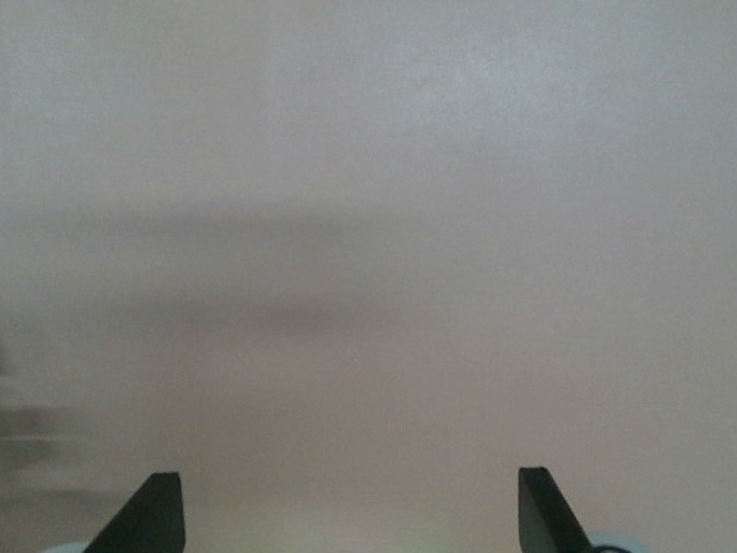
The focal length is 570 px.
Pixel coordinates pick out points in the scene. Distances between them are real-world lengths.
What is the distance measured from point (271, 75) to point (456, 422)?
432mm

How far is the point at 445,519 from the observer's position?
69.1cm

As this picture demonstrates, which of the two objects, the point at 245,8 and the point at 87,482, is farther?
the point at 87,482

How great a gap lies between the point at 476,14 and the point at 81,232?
47.5 cm

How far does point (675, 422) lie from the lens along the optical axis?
2.134 ft

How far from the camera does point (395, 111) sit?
586 millimetres

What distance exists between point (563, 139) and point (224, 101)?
1.160ft

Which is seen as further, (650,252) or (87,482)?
(87,482)

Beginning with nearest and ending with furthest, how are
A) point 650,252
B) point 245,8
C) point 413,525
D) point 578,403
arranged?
point 245,8 < point 650,252 < point 578,403 < point 413,525

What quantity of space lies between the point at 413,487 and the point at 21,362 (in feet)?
1.562

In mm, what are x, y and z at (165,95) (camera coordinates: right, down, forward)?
(-208, -187, 592)

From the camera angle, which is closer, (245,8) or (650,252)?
(245,8)

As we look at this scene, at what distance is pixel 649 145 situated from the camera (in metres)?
0.581

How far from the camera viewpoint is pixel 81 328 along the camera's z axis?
0.652 meters

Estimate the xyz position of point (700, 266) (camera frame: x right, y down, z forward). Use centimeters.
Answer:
(36.5, -1.1, 60.8)

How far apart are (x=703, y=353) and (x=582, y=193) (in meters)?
0.235

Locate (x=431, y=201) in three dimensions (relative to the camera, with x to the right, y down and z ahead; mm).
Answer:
(67, -80, 605)

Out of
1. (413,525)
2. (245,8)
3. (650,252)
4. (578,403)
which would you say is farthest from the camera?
(413,525)

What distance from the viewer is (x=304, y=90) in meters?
0.585

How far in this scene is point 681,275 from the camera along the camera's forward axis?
0.611 meters

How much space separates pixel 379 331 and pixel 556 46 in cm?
35.1

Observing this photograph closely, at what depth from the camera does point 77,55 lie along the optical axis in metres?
0.586

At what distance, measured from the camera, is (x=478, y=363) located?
0.644 metres
